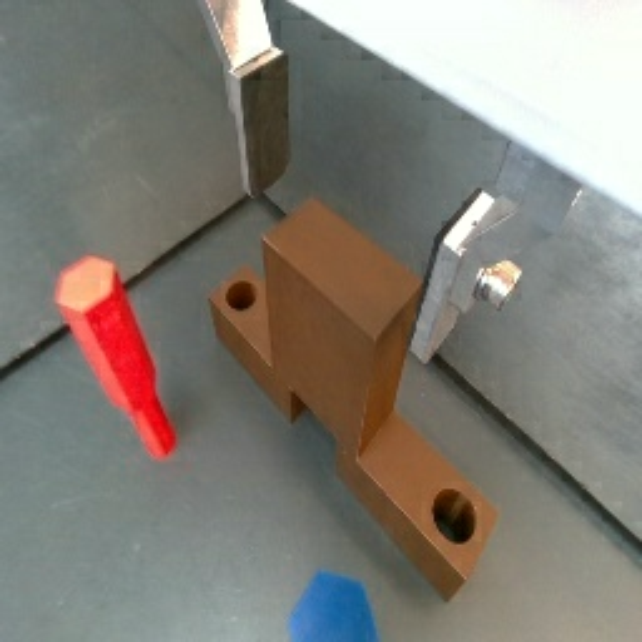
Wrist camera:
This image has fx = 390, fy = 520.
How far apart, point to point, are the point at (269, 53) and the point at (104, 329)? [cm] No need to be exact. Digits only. 10
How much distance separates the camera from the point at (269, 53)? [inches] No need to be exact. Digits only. 6
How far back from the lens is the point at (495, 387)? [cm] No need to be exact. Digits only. 23
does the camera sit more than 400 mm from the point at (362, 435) no
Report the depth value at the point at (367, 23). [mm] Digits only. 78
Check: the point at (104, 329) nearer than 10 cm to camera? no
